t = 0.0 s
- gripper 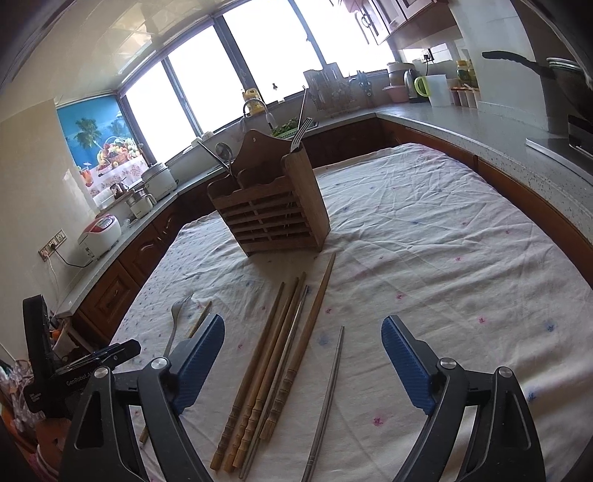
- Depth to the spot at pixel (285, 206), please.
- ~29.2 cm.
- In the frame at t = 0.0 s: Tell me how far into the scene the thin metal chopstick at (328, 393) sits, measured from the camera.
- ~16.2 cm.
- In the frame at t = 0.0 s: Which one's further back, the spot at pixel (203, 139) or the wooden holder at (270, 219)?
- The spot at pixel (203, 139).
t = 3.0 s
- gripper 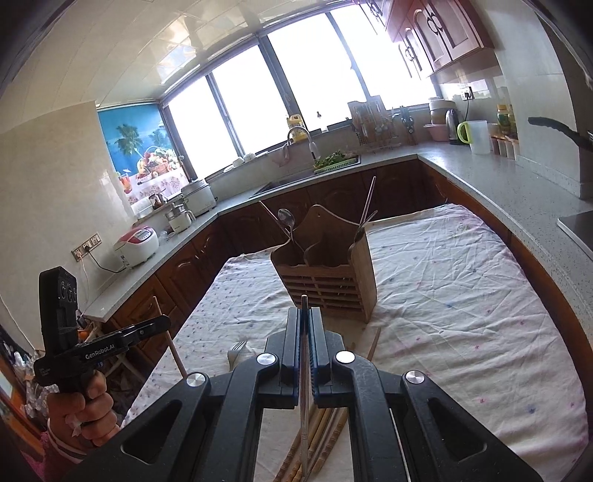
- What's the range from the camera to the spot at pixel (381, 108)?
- ~132.3 cm.
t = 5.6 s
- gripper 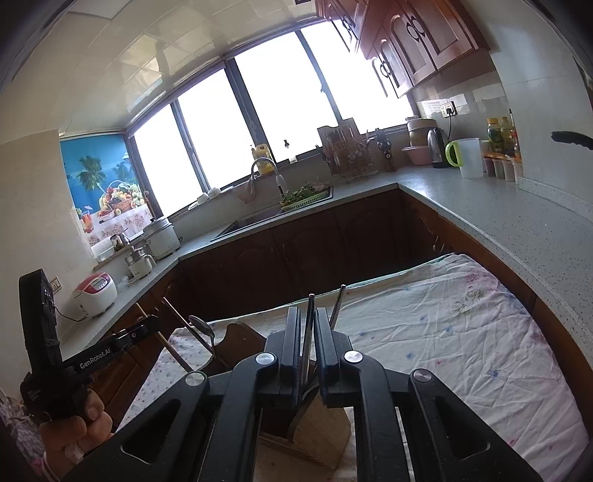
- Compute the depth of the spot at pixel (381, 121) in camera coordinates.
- ~150.2 cm.
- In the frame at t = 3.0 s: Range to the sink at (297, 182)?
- ~139.9 cm.
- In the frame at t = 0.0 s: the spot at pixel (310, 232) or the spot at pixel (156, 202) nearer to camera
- The spot at pixel (310, 232).
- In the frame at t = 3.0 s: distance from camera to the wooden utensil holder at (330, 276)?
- ~33.4 cm.
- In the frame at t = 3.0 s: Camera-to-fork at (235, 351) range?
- ~38.1 cm.
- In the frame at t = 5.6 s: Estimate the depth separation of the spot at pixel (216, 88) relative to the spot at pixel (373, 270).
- ~29.4 cm.
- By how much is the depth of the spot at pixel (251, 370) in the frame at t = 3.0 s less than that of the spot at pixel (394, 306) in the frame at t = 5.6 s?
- 31.7 cm.
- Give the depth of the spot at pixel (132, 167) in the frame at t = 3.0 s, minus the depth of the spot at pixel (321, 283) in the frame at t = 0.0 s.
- 129.4 cm.
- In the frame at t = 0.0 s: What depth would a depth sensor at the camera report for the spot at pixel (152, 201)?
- ~137.8 cm.
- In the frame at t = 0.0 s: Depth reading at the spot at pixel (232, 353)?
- ~23.1 cm.
